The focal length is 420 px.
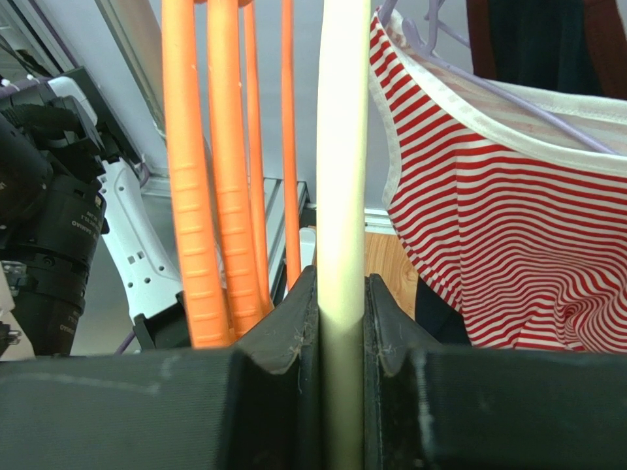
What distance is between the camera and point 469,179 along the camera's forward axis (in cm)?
28.8

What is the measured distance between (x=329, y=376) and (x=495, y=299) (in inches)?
13.17

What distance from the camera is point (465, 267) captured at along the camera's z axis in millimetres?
370

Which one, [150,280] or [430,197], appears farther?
[150,280]

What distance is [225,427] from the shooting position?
0.120ft

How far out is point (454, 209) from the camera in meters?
0.34

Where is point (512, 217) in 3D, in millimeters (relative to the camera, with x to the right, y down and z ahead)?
(144, -13, 293)

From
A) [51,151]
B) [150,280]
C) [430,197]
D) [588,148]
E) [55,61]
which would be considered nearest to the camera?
[588,148]

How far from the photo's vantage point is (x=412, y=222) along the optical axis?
0.38 meters

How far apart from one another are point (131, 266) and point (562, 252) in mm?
410

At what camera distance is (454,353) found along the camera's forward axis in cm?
3.4

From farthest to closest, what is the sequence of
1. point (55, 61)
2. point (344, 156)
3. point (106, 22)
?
point (55, 61) → point (106, 22) → point (344, 156)

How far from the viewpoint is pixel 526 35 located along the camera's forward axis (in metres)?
0.22

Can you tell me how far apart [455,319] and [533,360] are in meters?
0.43

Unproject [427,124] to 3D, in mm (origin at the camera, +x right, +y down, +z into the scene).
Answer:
(81, -79, 293)

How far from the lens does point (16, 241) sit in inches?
8.98

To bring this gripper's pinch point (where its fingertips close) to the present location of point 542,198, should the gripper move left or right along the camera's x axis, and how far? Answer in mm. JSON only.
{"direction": "right", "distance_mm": 134}

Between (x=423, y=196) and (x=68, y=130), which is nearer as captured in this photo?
(x=68, y=130)

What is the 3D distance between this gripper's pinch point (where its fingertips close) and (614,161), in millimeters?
151

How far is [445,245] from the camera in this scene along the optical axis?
0.37 meters

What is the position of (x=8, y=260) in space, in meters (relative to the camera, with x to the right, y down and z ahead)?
(-0.153, 0.013, 0.223)

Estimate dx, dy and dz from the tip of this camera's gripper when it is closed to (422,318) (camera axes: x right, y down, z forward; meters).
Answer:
(0.108, 0.074, 0.301)

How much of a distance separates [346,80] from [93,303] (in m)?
0.65

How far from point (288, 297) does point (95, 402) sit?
79mm

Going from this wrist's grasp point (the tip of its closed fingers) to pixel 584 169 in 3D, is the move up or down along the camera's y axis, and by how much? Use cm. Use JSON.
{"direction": "up", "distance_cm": 5.1}

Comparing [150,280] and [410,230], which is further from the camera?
[150,280]

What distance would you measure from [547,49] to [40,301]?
0.30 metres
